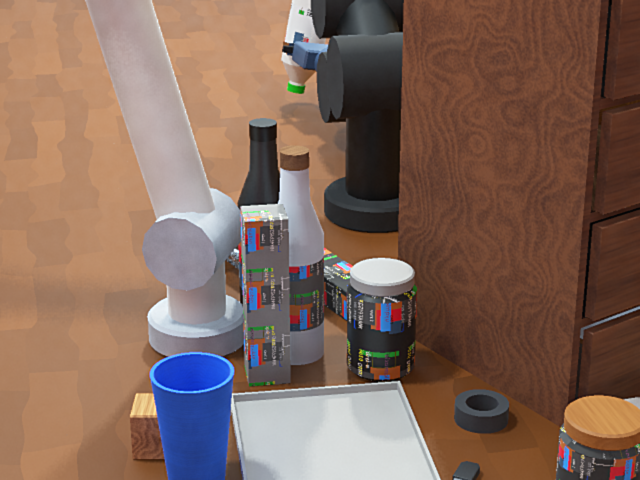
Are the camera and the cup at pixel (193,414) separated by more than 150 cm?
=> No
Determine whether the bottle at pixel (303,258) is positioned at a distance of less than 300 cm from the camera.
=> Yes
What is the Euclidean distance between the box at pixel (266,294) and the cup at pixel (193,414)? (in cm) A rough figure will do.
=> 21 cm
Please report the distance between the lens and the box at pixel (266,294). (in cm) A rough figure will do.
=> 133 cm
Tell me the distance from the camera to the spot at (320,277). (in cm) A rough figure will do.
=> 139 cm
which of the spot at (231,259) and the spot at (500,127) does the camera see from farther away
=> The spot at (231,259)
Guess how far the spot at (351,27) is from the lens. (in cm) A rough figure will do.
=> 173 cm
